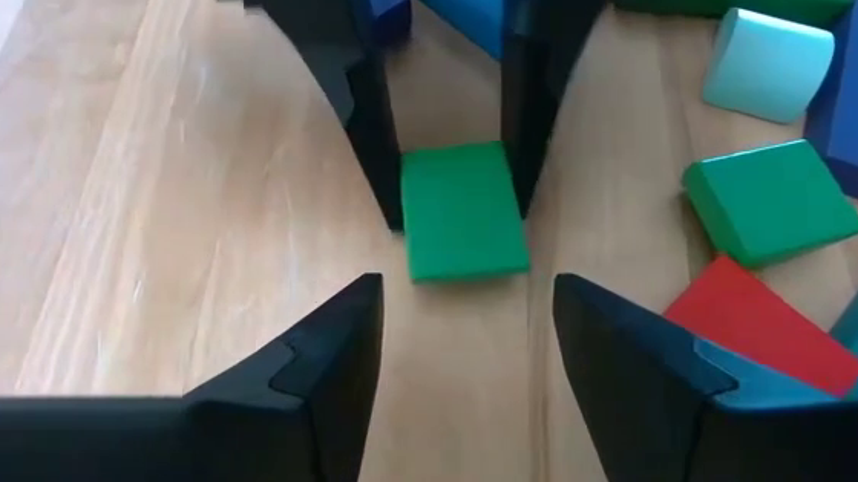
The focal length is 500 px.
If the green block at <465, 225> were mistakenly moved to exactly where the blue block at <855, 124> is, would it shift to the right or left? right
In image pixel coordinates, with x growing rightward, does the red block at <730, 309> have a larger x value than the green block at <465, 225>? yes
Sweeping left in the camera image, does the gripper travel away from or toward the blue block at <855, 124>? away from
